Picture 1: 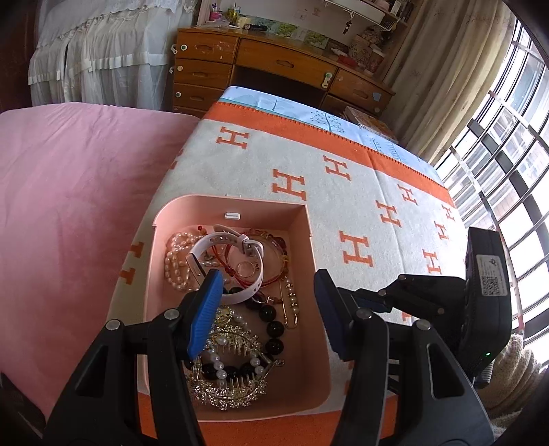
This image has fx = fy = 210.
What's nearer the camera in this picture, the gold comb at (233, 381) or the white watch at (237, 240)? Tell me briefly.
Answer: It's the gold comb.
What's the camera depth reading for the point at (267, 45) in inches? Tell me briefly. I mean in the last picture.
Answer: About 30.3 inches.
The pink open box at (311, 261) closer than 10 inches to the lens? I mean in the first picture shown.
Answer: yes
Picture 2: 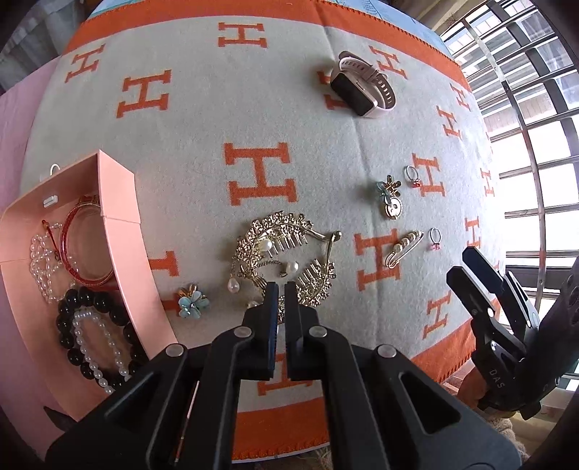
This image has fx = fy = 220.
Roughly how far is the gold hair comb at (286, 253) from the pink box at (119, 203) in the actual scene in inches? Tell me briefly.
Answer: Best guess: 4.4 inches.
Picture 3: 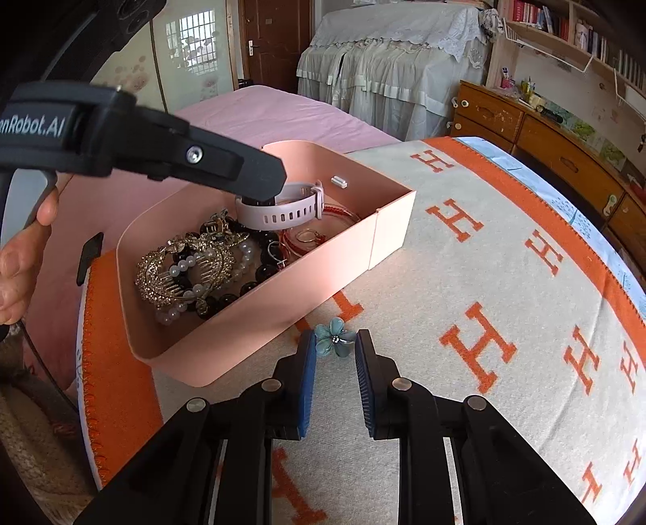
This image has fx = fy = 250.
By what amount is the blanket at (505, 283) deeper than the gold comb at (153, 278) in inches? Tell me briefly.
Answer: Close to 1.1 inches.
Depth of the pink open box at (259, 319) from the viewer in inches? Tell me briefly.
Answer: It's about 4.5 inches away.
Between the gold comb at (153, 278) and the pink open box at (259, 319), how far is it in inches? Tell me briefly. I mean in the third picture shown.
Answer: The distance is about 3.4 inches.
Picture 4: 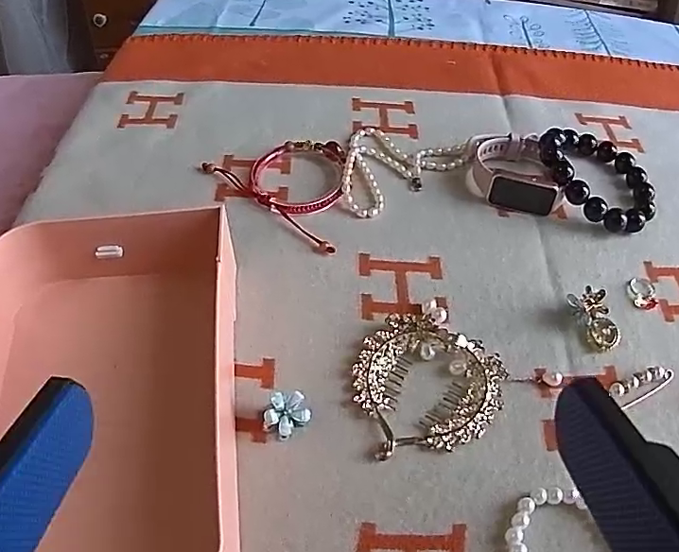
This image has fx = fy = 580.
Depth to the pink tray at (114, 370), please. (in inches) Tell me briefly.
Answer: Its depth is about 10.7 inches.
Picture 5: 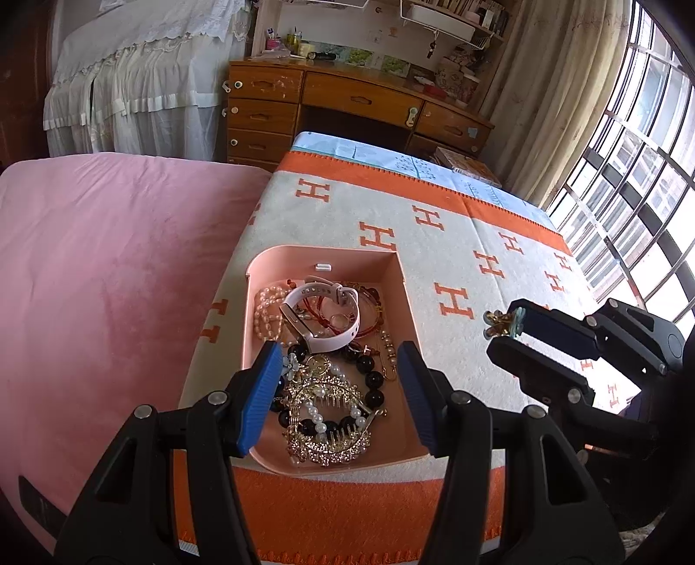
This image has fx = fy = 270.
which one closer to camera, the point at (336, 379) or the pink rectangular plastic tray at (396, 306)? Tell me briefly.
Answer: Closer: the point at (336, 379)
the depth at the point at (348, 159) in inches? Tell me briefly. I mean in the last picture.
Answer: 17.7 inches or so.
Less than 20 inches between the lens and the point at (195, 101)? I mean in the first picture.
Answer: no
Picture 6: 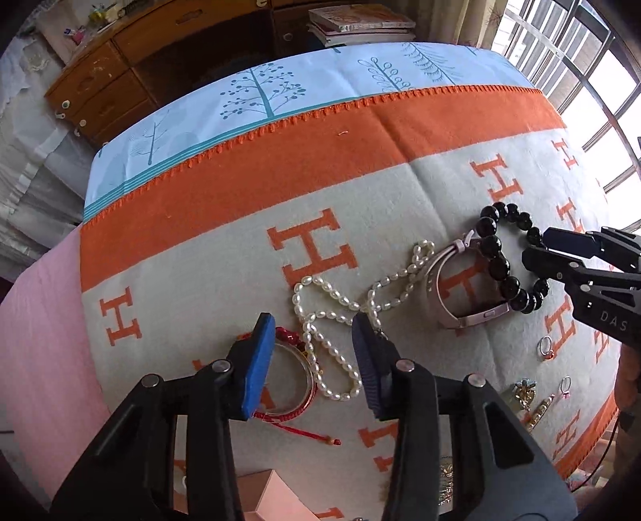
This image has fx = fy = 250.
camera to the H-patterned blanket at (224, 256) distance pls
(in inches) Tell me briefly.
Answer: The H-patterned blanket at (224, 256) sits about 6.6 inches away.
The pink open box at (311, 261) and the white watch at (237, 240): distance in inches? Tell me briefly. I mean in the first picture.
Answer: Best guess: 2.5 inches.
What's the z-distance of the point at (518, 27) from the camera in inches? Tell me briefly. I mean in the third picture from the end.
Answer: The camera is 19.6 inches from the point at (518, 27).
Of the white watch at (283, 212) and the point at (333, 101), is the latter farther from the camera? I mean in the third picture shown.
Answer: yes
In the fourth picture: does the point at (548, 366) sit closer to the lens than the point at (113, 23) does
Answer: yes
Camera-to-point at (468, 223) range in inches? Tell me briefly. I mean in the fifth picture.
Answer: Roughly 15.9 inches from the viewpoint.
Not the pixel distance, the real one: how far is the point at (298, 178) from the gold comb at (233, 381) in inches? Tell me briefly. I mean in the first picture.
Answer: roughly 10.0 inches
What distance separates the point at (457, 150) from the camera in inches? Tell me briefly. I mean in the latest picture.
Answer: Estimated at 7.0 inches.
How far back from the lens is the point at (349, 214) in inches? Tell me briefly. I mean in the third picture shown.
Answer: Depth: 7.4 inches.
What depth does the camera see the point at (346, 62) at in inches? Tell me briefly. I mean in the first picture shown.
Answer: Depth: 35.6 inches.
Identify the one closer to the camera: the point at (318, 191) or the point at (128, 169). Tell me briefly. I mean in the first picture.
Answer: The point at (318, 191) is nearer.
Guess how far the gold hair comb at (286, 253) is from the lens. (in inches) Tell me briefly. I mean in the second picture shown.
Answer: Close to 5.9 inches.
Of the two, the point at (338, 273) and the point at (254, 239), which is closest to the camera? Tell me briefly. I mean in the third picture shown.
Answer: The point at (338, 273), it seems.
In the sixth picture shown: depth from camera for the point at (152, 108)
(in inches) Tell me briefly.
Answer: Looks like 26.6 inches.
